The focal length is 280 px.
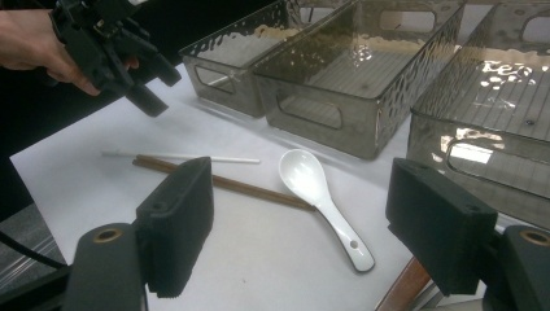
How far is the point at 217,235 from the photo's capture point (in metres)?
0.264

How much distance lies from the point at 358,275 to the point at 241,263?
0.311 feet

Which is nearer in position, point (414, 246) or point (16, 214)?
point (414, 246)

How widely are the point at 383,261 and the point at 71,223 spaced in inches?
12.80

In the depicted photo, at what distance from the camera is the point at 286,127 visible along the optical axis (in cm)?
34.9

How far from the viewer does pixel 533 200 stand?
19.7cm

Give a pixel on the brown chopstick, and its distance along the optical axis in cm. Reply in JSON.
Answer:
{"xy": [221, 180], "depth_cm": 31.2}

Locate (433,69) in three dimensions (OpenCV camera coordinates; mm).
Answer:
(195, -106, 343)

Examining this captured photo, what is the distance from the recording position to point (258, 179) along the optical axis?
306 mm

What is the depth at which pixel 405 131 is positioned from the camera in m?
0.314

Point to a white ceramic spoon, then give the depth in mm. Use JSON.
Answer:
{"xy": [318, 188], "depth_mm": 268}

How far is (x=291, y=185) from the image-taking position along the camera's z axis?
27.6 centimetres

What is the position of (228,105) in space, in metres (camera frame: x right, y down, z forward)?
(-0.068, -0.074, 0.420)

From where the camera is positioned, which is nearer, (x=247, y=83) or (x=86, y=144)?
(x=247, y=83)

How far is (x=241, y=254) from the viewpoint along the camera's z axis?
0.244 m

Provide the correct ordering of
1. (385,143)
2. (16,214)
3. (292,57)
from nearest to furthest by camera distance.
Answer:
(385,143) → (292,57) → (16,214)

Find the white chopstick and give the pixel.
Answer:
[180, 157]

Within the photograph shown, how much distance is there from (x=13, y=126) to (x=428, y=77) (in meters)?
1.151

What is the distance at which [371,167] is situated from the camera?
28.6 centimetres

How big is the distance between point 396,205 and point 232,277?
17.6 centimetres
